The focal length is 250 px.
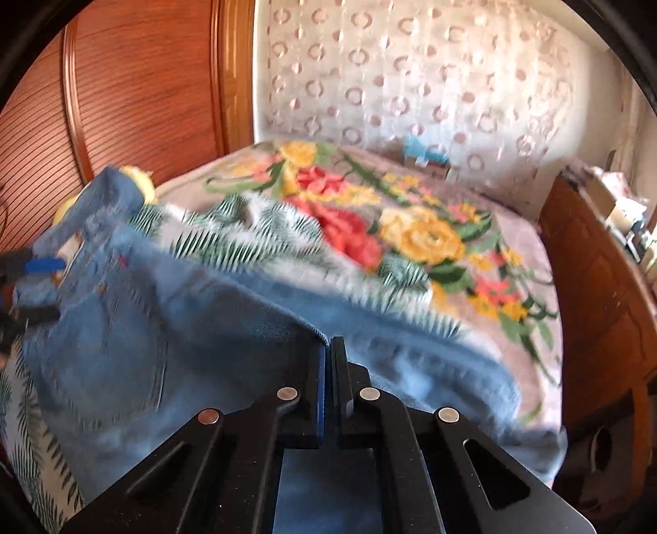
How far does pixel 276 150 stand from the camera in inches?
41.45

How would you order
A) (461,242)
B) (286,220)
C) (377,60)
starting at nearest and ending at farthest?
(286,220) < (461,242) < (377,60)

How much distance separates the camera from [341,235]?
0.72 metres

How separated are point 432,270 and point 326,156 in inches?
28.89

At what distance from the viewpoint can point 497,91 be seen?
109.7cm

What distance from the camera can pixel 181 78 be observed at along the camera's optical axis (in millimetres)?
674

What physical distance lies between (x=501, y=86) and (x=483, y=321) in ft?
5.35

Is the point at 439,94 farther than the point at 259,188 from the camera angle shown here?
Yes

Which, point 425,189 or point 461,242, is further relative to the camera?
point 425,189

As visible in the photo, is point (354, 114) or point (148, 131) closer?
point (148, 131)

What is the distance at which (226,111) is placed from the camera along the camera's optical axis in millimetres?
1016

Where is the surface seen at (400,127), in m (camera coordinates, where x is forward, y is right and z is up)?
(1.584, 0.500, 1.053)

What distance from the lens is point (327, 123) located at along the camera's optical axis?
175.9cm

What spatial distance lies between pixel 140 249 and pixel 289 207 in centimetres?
48.0

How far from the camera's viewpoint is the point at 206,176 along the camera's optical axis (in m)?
0.86

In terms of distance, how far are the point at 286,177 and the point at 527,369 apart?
0.98 metres

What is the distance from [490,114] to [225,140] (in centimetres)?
166.4

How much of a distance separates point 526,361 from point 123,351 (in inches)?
28.58

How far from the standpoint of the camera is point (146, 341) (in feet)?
0.53

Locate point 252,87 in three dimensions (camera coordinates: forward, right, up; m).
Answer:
(1.689, -0.658, 1.586)

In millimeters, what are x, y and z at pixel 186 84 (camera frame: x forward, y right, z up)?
(717, -594, 785)

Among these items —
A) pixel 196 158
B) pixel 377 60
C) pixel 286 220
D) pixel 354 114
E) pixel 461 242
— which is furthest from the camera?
pixel 354 114

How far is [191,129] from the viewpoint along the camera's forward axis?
876 mm
